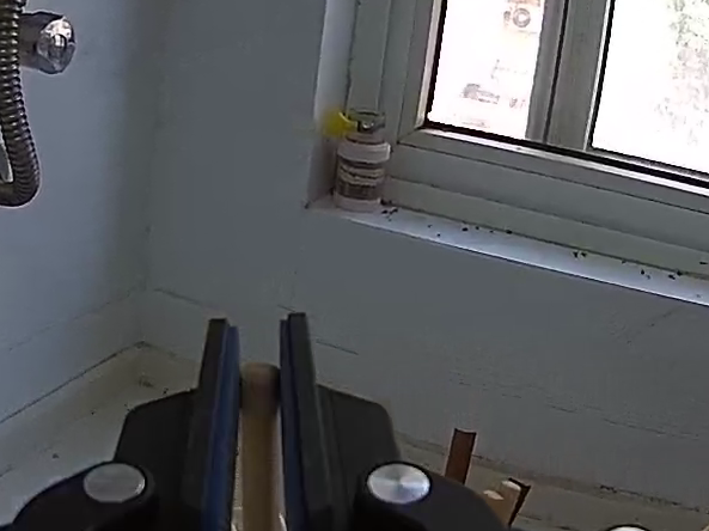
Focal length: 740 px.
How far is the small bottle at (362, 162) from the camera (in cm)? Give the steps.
Real size ≈ 8.5 cm
Endpoints: (358, 210), (368, 111)
Size in the image = √((368 − 358)² + (210 − 111)²) = 100 px
Depth = focal length × real size ÷ size in the image = 740 × 8.5 ÷ 100 = 62.9 cm
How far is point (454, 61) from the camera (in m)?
0.629
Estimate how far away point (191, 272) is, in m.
0.664
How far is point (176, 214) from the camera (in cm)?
66.0
